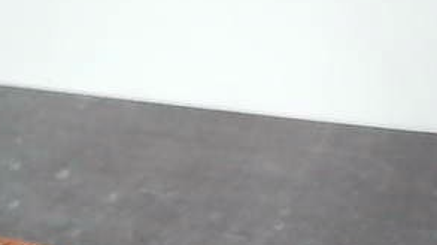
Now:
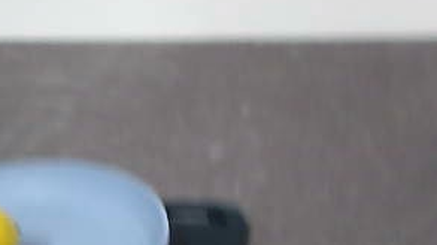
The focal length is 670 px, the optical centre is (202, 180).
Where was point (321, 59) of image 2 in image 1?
out of view
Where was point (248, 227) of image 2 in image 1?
out of view
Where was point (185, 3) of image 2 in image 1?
[402, 96]
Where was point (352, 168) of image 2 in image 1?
out of view
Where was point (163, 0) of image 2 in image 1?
[380, 91]
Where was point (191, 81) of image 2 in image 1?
[407, 187]
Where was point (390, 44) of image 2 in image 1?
out of view
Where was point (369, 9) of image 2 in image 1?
out of view
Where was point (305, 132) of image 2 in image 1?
out of view
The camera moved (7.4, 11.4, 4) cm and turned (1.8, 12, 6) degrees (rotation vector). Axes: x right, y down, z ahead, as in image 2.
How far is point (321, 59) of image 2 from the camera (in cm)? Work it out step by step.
In image 1: out of view, so can't triangulate
Depth ≈ 70.8 cm
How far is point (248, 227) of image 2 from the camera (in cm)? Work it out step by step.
In image 1: out of view, so can't triangulate
Depth ≈ 44.5 cm
